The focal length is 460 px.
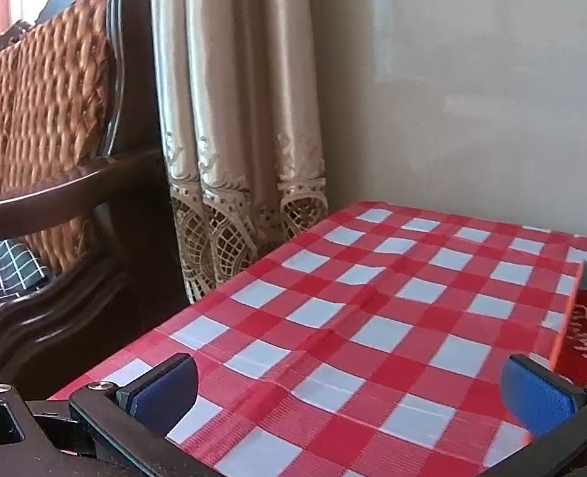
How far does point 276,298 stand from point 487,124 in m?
0.310

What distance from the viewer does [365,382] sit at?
0.256 metres

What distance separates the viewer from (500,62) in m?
0.440

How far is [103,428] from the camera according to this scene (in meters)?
0.078

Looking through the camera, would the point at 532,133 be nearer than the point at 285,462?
No

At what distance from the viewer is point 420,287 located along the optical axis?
35.2cm

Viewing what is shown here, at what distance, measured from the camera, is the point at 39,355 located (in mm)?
547

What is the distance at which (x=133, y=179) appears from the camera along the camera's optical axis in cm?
61.8

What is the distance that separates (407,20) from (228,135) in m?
0.249

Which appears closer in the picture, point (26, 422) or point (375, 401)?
point (26, 422)

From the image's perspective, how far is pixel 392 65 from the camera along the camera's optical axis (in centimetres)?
52.1

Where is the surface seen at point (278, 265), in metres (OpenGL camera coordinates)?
(-0.014, -0.024, -0.409)

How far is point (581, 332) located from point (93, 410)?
284 mm

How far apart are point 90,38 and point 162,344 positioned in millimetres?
558

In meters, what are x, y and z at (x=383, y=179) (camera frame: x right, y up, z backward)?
(0.114, 0.076, -0.581)

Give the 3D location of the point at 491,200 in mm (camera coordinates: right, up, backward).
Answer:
(228, 45, -499)

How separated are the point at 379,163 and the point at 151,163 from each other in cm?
31.6

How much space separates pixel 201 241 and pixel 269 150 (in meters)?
0.142

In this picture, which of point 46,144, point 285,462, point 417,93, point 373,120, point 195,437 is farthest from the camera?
point 46,144

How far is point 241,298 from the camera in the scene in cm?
36.0

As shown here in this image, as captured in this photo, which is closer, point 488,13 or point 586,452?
point 586,452

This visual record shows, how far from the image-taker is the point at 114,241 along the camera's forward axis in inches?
25.13

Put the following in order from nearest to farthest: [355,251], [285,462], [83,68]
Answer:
[285,462] → [355,251] → [83,68]
